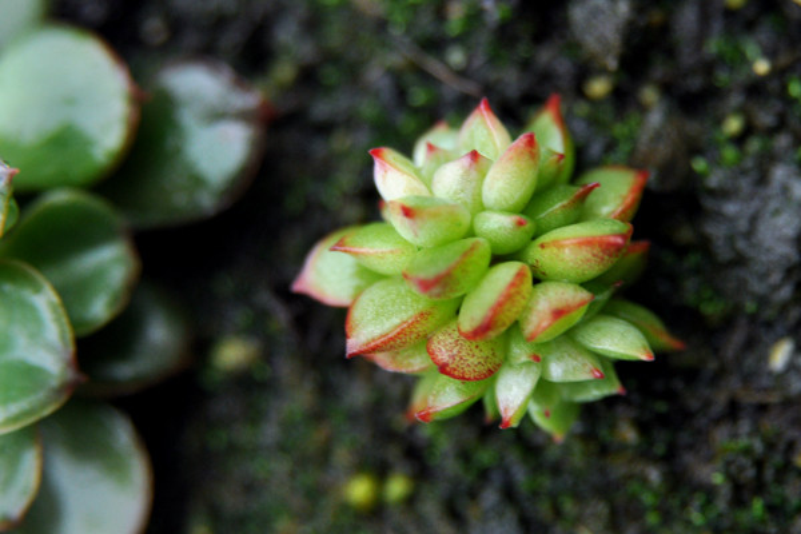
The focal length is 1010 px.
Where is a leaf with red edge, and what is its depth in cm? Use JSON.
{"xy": [393, 318], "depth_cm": 9.9}
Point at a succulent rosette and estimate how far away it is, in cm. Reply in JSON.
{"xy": [493, 274], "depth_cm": 9.7}
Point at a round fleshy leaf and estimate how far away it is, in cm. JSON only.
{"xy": [190, 146], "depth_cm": 13.3}
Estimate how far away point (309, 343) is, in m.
0.136
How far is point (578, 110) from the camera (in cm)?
12.4
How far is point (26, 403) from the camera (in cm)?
10.9
